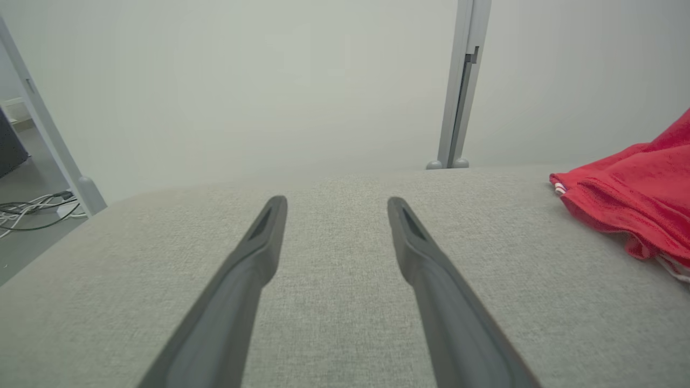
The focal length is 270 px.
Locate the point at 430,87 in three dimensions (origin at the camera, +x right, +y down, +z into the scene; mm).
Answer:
(195, -222, 602)

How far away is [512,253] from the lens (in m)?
0.220

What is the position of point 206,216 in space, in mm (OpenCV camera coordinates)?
(-164, 39, 308)

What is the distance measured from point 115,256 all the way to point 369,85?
0.537 m

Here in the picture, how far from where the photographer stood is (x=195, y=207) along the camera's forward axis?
13.19 inches

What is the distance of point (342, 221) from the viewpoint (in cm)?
28.0

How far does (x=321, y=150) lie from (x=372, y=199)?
1.289ft

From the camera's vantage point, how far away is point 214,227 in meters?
0.287

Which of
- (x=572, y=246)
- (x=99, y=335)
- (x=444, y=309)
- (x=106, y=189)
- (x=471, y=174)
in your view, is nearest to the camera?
(x=444, y=309)

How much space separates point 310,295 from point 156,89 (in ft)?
2.198

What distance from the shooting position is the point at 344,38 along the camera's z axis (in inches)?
21.69

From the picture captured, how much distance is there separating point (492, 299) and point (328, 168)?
0.555 metres

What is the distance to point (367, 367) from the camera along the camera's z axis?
0.500 feet

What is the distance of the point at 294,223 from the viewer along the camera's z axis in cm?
28.2

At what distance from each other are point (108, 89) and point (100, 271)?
1.960ft

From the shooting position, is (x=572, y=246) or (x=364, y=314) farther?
(x=572, y=246)

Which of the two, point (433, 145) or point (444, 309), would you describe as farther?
point (433, 145)

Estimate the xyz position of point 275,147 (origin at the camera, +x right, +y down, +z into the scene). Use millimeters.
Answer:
(-180, -95, 682)

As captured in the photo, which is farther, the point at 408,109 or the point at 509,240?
the point at 408,109

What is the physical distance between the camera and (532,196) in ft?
0.967

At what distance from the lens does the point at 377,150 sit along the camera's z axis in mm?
681

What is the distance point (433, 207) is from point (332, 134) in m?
0.419

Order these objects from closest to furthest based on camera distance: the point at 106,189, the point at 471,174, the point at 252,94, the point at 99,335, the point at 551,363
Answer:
the point at 551,363, the point at 99,335, the point at 471,174, the point at 252,94, the point at 106,189
